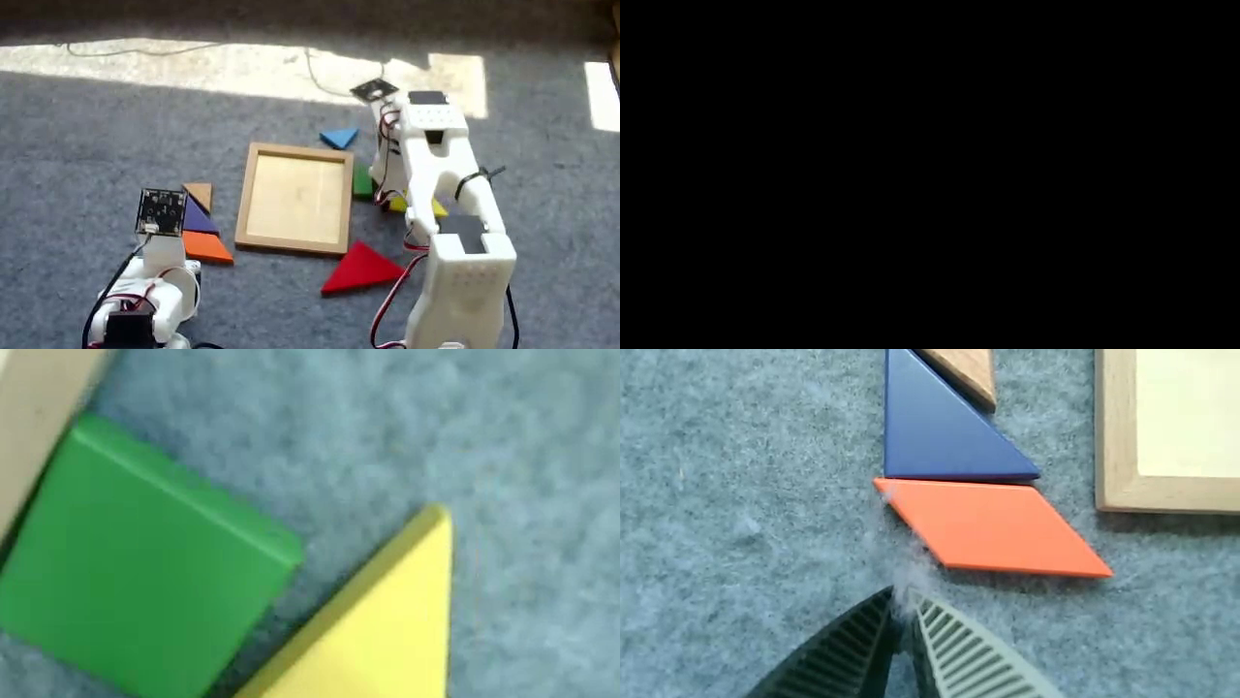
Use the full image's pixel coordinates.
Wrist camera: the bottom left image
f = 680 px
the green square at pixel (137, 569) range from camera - 9.3 centimetres
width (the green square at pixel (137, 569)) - 3.4 centimetres
